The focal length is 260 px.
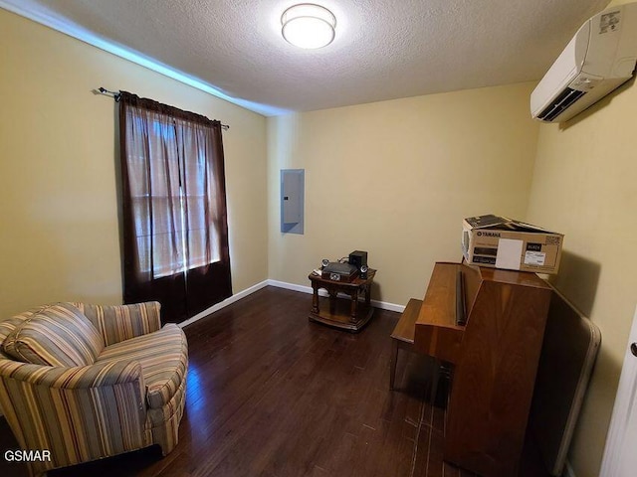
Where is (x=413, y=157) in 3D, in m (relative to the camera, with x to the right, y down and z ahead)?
(1.07, -0.91, 2.98)

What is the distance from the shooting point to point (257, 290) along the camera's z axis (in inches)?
155

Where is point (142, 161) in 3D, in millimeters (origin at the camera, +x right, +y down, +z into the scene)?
(-1516, -666, 2283)

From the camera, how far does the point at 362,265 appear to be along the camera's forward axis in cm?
301

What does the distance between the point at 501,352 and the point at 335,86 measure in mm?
2564

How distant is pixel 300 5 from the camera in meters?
1.50

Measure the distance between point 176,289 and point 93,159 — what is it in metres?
1.34

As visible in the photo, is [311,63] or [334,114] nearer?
[311,63]

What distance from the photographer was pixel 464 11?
1.51 metres

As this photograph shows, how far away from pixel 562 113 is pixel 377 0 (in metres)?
1.37

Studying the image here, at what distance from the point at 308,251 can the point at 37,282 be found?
8.75ft

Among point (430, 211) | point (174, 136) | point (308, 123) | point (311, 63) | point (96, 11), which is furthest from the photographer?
point (308, 123)

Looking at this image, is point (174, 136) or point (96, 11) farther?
point (174, 136)

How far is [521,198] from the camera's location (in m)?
2.60

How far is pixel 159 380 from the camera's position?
1.48 meters

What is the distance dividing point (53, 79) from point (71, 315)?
5.21 ft

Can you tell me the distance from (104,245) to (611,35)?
10.9ft

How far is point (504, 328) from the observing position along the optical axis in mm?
1244

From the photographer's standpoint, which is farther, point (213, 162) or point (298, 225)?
point (298, 225)

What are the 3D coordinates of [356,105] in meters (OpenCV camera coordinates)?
(0.46, -1.60, 3.18)

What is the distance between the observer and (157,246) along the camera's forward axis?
2.47 m

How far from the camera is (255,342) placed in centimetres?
261

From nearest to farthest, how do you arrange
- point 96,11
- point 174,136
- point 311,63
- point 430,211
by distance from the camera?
point 96,11
point 311,63
point 174,136
point 430,211
